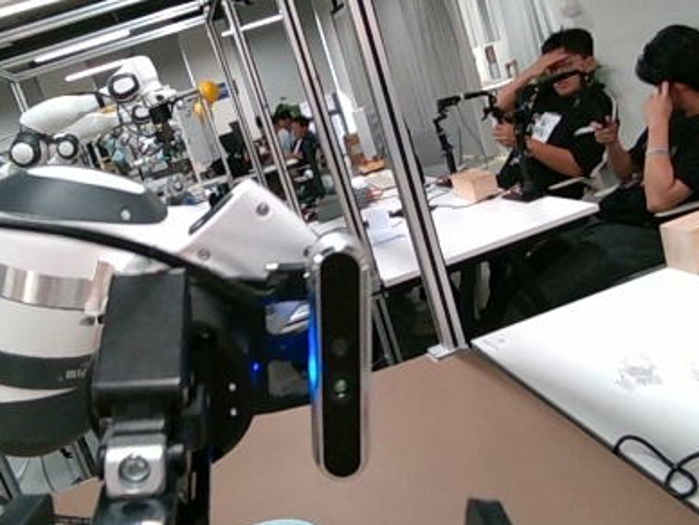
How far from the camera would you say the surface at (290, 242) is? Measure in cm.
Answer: approx. 35.5 centimeters
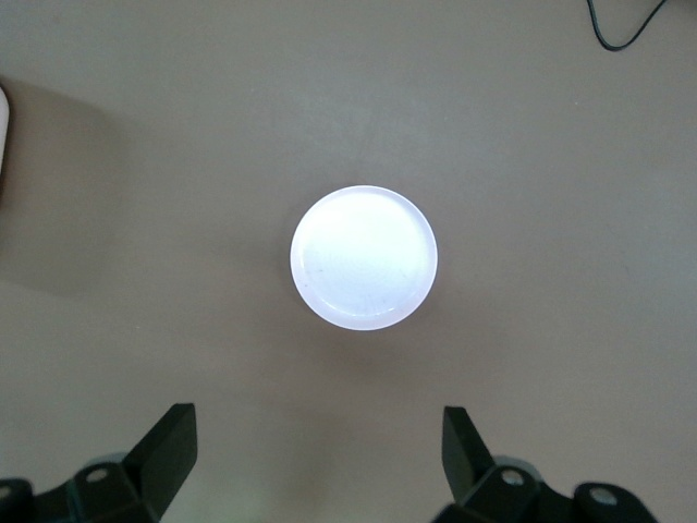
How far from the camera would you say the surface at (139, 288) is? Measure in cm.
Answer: approx. 56.4 centimeters
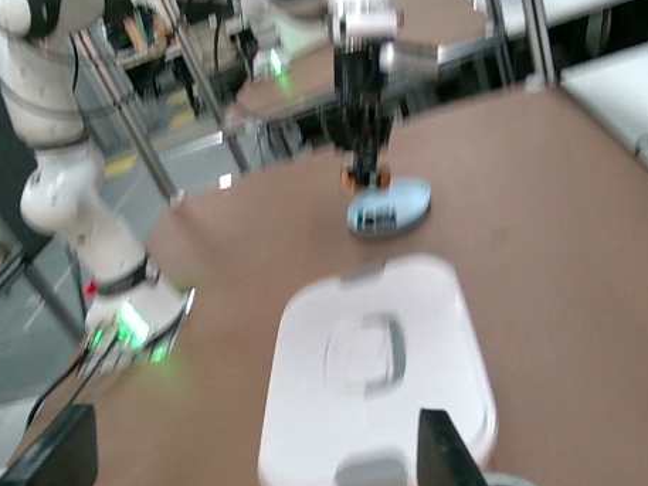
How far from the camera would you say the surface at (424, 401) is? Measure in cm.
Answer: approx. 52.8 centimeters
